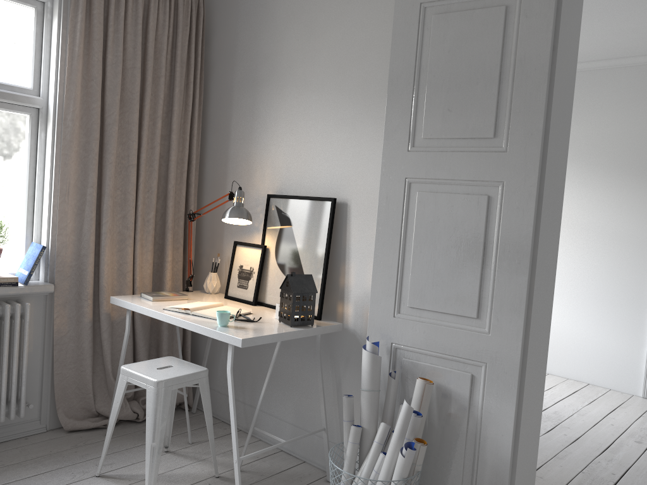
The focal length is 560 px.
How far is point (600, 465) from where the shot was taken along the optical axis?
3.19m

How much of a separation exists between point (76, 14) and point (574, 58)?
2428 millimetres

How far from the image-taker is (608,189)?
15.7 feet

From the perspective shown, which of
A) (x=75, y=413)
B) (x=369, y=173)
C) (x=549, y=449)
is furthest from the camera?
(x=549, y=449)

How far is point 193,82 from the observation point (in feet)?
11.5

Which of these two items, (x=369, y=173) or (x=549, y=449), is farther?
(x=549, y=449)

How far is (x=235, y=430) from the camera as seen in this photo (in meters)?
2.36

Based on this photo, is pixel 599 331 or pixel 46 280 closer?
pixel 46 280

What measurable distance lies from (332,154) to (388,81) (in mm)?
549

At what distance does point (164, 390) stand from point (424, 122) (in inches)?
63.5

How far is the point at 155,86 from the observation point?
3302 mm

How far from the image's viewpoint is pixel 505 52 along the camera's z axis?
2180 mm

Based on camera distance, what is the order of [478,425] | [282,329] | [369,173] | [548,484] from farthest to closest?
[548,484]
[369,173]
[282,329]
[478,425]

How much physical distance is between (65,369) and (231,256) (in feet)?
3.59

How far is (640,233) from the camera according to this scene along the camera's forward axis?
15.2ft

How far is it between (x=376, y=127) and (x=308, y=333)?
103 centimetres

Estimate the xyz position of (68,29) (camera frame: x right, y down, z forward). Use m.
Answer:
(-1.35, -1.11, 2.96)

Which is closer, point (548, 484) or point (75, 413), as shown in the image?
point (548, 484)

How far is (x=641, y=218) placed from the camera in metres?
4.62

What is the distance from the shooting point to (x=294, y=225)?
2.96 m

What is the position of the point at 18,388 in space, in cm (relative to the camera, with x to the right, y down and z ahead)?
(-157, 76, 289)

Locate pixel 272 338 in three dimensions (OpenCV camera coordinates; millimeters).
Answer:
(-221, 422, 2404)

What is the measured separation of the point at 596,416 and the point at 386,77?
2961 millimetres
